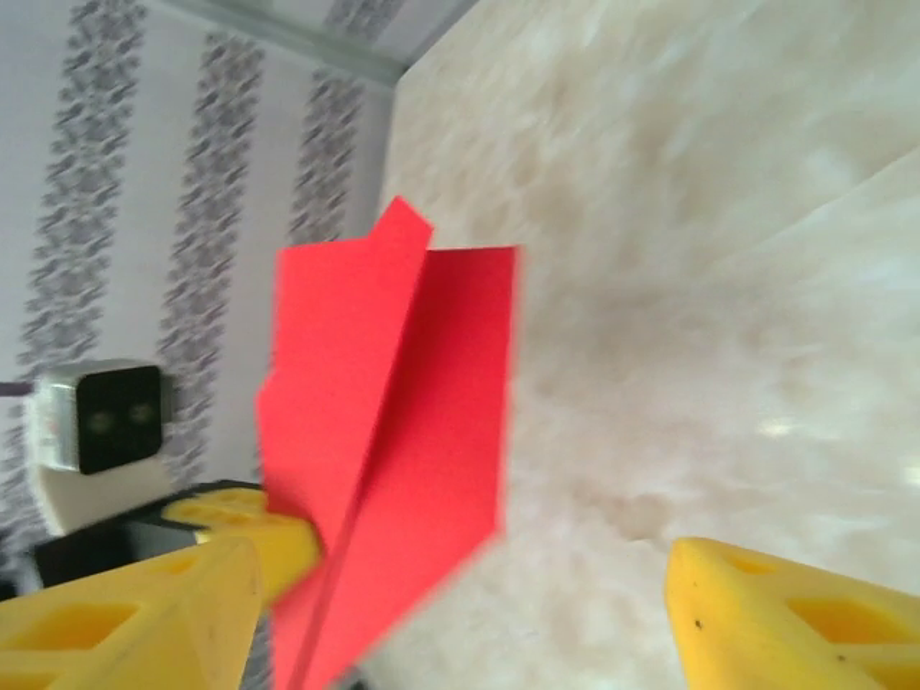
From the fingertips, the distance to the red paper at [396, 433] comes to 9.5 cm.
